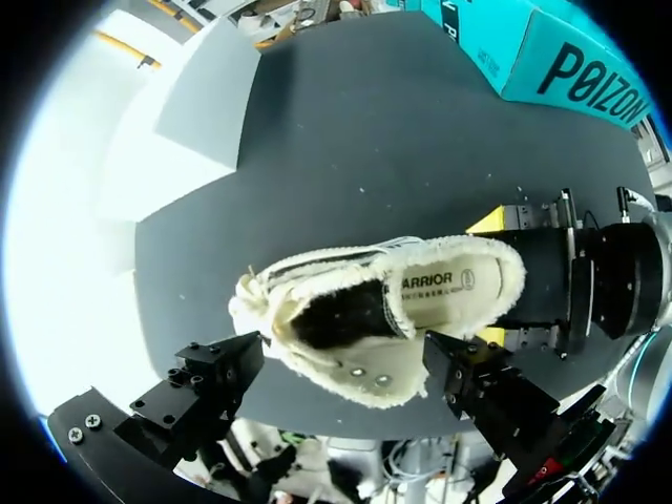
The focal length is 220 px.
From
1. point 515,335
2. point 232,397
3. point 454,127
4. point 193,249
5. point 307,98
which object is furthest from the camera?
point 193,249

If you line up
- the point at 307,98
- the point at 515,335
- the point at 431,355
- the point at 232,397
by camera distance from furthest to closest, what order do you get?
the point at 307,98 → the point at 515,335 → the point at 431,355 → the point at 232,397

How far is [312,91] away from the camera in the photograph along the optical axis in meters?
0.24

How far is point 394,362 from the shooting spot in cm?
12.6

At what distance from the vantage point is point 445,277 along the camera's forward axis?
0.17 meters

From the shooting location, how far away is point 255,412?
0.25 metres

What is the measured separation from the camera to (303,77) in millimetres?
243

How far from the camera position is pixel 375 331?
14.0 cm

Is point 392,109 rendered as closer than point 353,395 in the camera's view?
No

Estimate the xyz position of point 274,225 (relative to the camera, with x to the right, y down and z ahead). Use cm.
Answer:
(-7.7, -3.7, 24.1)

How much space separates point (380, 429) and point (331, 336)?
161 millimetres

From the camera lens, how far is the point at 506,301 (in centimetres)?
13.2

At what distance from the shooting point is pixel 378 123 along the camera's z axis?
0.21 m

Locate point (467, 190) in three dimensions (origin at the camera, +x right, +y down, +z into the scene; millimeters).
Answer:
(121, -66, 184)

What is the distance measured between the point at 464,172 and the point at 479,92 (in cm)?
12.6

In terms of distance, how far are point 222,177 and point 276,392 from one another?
30.2 cm

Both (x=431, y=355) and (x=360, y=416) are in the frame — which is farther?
(x=360, y=416)

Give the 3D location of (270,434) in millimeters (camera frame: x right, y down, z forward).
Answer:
(-487, 1188, 1091)

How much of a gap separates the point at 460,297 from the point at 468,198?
95 millimetres

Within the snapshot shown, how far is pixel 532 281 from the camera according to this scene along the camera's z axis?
16.1cm

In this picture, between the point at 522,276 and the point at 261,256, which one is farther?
the point at 261,256

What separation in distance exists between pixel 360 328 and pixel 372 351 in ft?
0.06

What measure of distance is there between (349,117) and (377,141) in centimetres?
5.0
